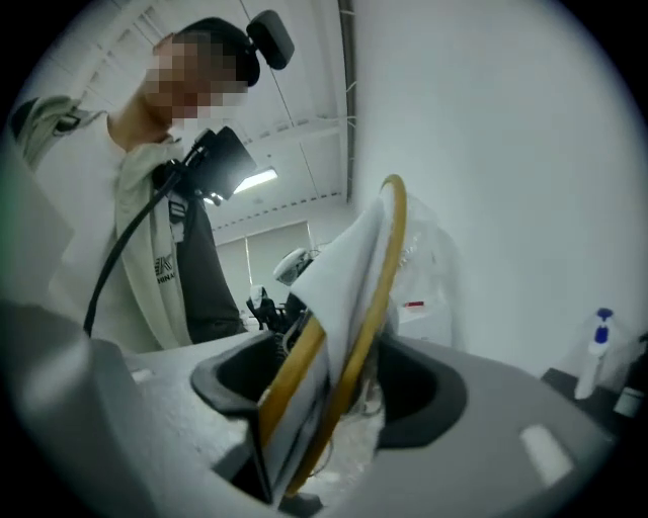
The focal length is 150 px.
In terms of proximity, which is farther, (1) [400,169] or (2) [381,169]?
(2) [381,169]

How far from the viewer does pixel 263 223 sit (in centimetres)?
356.4

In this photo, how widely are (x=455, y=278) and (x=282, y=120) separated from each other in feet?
6.706

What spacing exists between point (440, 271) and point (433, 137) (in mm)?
601

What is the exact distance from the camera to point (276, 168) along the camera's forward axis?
6.696ft

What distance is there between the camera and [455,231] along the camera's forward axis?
50.1 centimetres

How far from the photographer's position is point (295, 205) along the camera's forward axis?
342.7cm

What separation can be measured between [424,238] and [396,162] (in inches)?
19.82

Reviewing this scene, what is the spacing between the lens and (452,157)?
0.396m

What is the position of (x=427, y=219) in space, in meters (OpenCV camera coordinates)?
(0.507, -0.186, 0.674)

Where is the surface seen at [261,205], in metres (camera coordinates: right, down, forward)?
(-1.380, -1.071, 3.027)

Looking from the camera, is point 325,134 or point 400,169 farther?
point 325,134

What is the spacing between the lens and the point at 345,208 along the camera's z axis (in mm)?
3172

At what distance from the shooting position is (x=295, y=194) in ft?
9.314

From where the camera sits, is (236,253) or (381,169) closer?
(381,169)

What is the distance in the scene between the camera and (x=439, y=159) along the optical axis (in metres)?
0.459

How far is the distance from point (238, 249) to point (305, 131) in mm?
3154
